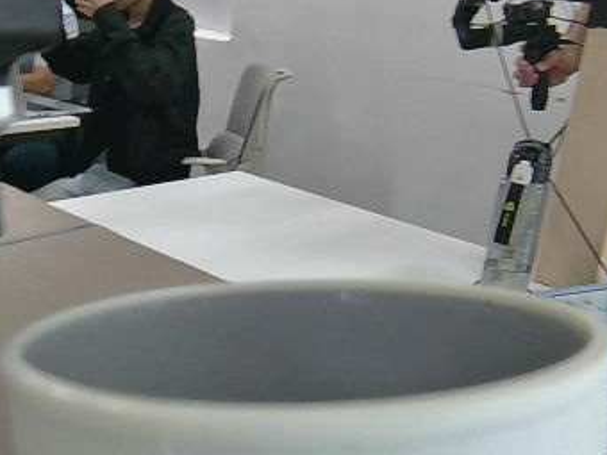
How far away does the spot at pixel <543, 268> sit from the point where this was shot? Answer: About 1337 millimeters
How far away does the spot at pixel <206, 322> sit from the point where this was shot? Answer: About 161 millimeters
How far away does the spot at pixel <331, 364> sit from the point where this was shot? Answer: About 166 millimeters
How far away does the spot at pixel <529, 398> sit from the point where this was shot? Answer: About 106 millimeters
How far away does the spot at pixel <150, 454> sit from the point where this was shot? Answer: About 98 millimeters
